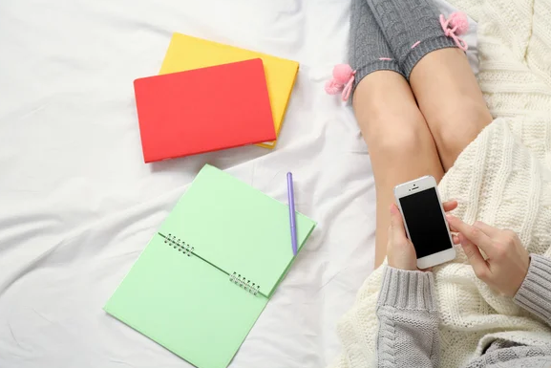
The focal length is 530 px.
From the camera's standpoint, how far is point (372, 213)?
34.6 inches

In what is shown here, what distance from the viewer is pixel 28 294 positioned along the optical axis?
833 millimetres

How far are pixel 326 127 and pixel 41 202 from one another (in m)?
0.50

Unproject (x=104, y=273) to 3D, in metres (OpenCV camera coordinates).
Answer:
(-0.27, 0.14, 0.85)

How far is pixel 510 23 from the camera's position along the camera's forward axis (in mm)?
930

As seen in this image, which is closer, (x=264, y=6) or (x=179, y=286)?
(x=179, y=286)

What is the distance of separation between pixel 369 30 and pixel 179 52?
348 millimetres

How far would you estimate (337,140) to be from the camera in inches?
36.2

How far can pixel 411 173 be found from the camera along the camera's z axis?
81 cm

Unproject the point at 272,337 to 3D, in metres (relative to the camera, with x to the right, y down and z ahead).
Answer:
(0.00, 0.23, 0.81)

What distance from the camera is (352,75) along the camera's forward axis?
36.7 inches

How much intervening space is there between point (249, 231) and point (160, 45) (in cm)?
39

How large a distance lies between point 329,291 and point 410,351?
0.59 feet

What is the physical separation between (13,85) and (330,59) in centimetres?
57

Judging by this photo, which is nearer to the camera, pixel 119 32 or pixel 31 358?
pixel 31 358

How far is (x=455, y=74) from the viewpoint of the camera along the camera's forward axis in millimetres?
880

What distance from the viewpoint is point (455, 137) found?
2.72 feet

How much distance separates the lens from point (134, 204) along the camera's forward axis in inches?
34.8

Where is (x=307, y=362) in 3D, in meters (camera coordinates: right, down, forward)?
(0.05, 0.27, 0.80)

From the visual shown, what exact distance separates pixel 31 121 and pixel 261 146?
404mm
